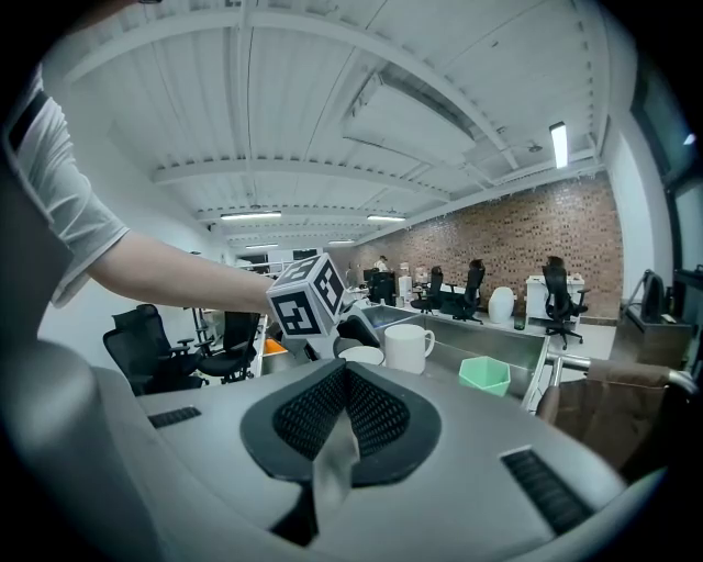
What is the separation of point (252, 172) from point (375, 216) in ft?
9.401

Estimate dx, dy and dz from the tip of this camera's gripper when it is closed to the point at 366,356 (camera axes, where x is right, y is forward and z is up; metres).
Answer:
(0.037, 0.148, -0.072)

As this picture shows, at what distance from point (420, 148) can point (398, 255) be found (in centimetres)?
386.4

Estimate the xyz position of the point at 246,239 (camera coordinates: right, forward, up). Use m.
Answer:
(-3.018, 4.424, 1.180)

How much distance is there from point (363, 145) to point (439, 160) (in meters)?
1.040

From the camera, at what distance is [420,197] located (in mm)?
3611

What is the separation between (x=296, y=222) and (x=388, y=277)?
10.228 ft

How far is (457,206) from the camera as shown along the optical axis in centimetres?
331.6

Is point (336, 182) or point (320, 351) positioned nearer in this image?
point (320, 351)

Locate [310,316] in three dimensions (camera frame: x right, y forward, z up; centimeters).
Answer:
(-3.8, 16.2, -3.8)

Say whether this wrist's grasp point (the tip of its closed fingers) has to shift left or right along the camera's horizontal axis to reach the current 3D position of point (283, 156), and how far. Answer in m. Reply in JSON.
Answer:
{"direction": "left", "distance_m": 0.864}

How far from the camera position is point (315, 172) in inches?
84.46

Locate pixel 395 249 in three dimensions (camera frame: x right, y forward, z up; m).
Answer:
(1.581, 5.280, 0.977)

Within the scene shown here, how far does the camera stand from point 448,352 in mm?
371

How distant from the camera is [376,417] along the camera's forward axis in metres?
0.074

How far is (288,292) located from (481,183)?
3.745 m

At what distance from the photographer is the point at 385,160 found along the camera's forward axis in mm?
2222

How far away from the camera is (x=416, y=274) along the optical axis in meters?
4.425

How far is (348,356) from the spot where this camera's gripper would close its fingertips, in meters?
0.168

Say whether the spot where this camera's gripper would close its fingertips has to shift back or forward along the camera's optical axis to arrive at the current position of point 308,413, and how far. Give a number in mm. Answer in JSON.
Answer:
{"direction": "back", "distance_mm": 37}

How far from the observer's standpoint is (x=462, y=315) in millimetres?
2617

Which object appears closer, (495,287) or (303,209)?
(495,287)

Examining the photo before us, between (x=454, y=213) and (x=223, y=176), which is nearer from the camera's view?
(x=223, y=176)

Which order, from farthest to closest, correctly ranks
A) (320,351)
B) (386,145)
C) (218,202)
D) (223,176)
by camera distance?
(218,202)
(223,176)
(386,145)
(320,351)

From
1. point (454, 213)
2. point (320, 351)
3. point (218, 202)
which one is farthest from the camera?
point (454, 213)

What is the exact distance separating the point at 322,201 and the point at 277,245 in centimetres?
206.0

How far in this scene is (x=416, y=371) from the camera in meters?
0.304
